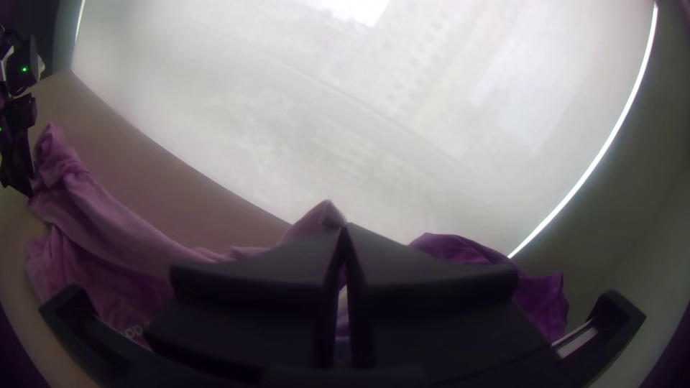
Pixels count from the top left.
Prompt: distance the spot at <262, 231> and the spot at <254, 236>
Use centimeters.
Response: 2.2 cm.

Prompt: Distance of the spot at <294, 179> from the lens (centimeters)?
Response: 57.8 cm.

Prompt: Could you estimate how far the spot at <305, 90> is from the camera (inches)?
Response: 18.8 in.

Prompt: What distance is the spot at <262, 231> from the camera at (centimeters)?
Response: 39.3 cm.

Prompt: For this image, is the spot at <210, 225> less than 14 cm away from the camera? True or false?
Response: False.

